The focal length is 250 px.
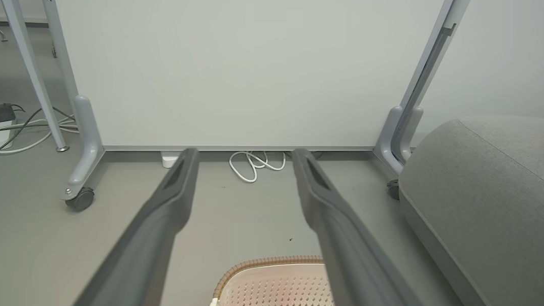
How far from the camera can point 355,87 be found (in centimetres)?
74.8

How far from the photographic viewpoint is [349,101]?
0.776m

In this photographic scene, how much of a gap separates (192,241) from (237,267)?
0.785ft

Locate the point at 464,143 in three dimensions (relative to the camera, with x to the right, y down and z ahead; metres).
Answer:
(0.389, -0.020, 0.518)

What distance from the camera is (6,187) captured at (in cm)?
62.4

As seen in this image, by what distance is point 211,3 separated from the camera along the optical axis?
542 mm

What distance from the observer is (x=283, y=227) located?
66.9 centimetres

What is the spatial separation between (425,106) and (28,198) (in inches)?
48.11

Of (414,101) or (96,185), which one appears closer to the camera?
(96,185)

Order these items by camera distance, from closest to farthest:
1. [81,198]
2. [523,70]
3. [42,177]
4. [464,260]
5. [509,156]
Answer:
[509,156], [464,260], [81,198], [42,177], [523,70]

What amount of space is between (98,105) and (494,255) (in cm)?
92.5

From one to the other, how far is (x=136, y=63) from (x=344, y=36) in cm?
54.3

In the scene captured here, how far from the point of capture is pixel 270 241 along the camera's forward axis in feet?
2.059

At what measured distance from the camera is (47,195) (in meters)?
0.630

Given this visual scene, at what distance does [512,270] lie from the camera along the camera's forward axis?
40.5 centimetres

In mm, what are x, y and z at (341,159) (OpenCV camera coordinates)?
(259, 22, 952)

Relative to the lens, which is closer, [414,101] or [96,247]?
[96,247]

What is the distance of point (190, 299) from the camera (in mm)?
491

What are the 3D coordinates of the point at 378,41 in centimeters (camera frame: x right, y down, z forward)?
(29.2, -30.4, 67.5)

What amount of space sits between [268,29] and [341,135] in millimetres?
429

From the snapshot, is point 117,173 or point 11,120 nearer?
point 117,173

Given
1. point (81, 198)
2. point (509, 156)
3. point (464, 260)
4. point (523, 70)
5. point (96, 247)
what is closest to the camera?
point (509, 156)

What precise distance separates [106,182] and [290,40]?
2.159 ft
